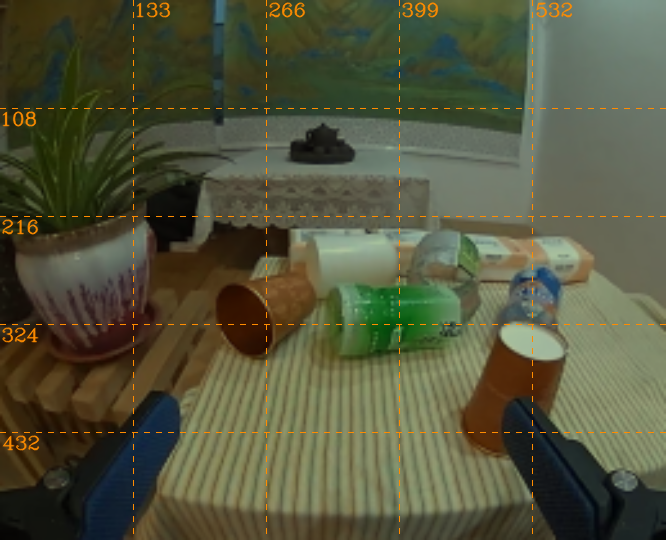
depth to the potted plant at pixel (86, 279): 314 mm
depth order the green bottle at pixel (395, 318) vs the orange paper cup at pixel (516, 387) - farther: the green bottle
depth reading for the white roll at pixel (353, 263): 443 mm
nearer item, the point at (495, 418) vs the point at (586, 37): the point at (495, 418)
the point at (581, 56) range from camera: 1251 mm
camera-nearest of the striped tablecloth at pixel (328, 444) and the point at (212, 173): the striped tablecloth at pixel (328, 444)
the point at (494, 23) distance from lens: 1524 mm
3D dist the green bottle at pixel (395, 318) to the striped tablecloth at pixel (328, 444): 129 mm
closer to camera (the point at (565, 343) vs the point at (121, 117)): the point at (565, 343)
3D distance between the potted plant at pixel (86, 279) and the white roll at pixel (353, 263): 285 mm
